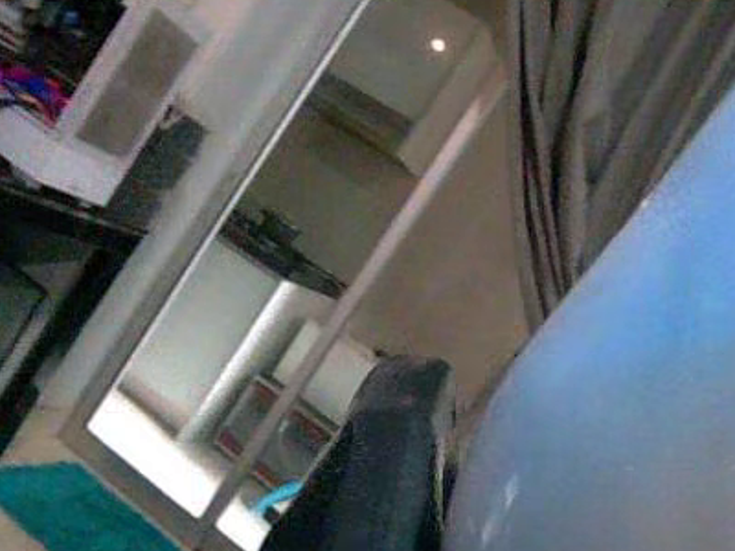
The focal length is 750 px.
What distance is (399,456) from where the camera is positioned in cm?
6.6

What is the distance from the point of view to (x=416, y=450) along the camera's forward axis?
0.220 feet

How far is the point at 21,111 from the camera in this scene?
3.871ft

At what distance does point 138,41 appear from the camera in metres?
1.27
